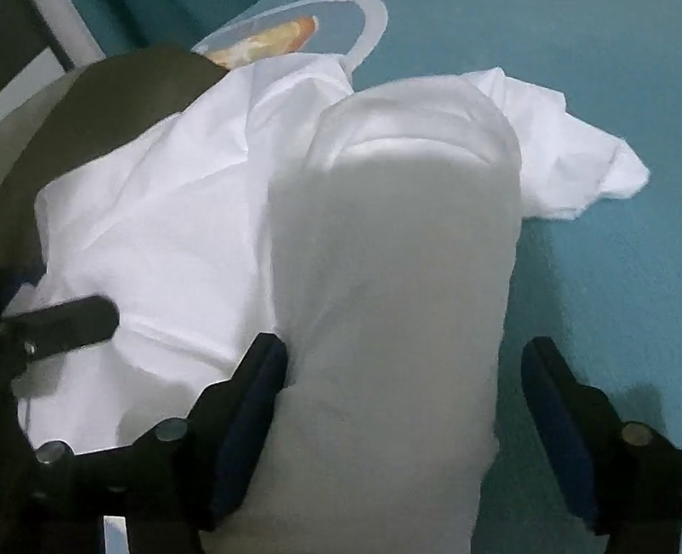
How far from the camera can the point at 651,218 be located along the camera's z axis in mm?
137

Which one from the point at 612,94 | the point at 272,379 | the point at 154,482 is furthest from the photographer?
the point at 612,94

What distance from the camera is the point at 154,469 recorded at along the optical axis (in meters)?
0.069

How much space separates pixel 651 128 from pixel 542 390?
140 mm

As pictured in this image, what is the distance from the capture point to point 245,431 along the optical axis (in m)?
0.085

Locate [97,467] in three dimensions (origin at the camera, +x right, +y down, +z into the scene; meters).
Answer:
(-0.047, 0.036, 0.071)

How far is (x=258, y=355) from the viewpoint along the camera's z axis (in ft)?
0.338

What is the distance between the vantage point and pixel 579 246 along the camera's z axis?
0.145m

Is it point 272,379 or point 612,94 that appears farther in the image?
point 612,94

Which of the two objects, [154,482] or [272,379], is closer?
[154,482]

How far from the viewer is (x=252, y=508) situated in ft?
0.248

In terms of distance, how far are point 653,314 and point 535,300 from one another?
0.041 meters

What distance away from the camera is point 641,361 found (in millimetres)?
112

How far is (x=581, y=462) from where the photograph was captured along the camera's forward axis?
6.9 centimetres

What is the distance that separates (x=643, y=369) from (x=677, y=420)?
2.0cm

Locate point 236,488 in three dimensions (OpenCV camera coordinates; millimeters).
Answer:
(-21, 40, 76)
